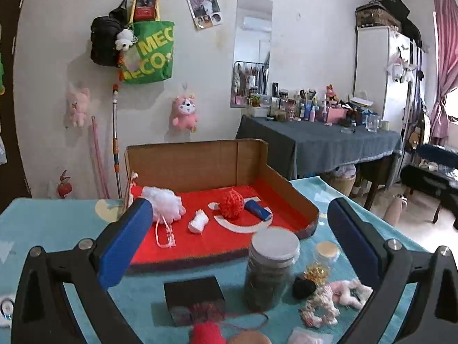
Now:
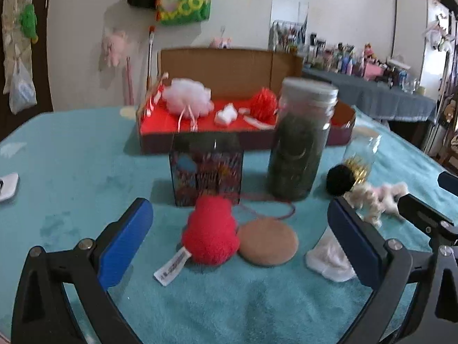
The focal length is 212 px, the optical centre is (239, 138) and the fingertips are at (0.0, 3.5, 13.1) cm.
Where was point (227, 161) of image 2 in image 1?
[212, 304]
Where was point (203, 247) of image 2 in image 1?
out of view
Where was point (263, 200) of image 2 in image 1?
[242, 315]
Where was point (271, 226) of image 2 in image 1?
[251, 338]
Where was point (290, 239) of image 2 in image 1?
out of view
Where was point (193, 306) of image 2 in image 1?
out of view
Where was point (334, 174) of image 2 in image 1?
[298, 285]
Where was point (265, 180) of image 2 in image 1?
[242, 294]
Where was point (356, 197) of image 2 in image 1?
[316, 304]
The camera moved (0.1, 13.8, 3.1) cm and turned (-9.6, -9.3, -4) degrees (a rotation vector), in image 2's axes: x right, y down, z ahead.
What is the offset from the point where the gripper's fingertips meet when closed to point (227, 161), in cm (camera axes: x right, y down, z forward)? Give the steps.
In image 1: (212, 304)
Lens distortion: too large to triangulate
Estimated depth: about 19.3 cm
Right of the camera = (x - centre x) * depth / focal length = (227 - 239) * 19.3 / 212 = -1.1 cm
Down from the camera = (y - centre y) * depth / focal length = (161 - 138) * 19.3 / 212 = 2.1 cm
Offset = (right, down, depth) - fingertips = (-1.1, 2.1, 19.3) - (0.0, 3.5, 13.1) = (-1.1, -1.4, 6.2) cm
Between the fingers? no
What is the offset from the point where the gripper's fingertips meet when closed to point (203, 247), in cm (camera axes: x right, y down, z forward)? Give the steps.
In image 1: out of view, so can't triangulate
Estimated depth: about 13.8 cm
Right of the camera: about -2.6 cm
Down from the camera: about 7.9 cm
Offset = (right, down, depth) - fingertips = (-2.6, 7.9, 13.8) - (0.0, 3.5, 13.1) = (-2.6, 4.4, 0.7) cm
Between the fingers? no
